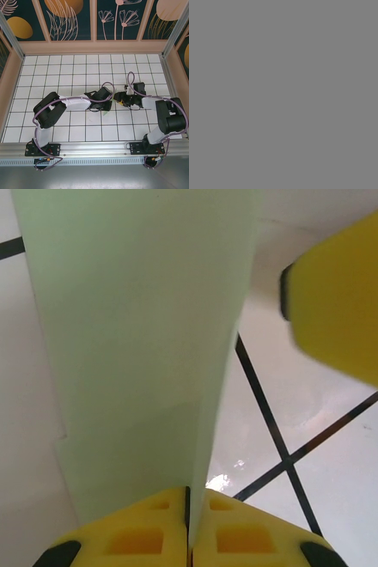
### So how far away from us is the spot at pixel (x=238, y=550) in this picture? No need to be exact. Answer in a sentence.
The spot at pixel (x=238, y=550) has a depth from the camera of 7 cm.

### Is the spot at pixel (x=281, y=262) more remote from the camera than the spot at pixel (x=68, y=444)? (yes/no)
yes

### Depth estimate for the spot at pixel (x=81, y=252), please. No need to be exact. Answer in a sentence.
From the viewpoint of this photo, the spot at pixel (x=81, y=252) is 10 cm away.

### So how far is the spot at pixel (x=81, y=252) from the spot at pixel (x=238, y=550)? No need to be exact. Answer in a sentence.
The actual distance between the spot at pixel (x=81, y=252) and the spot at pixel (x=238, y=550) is close to 9 cm.

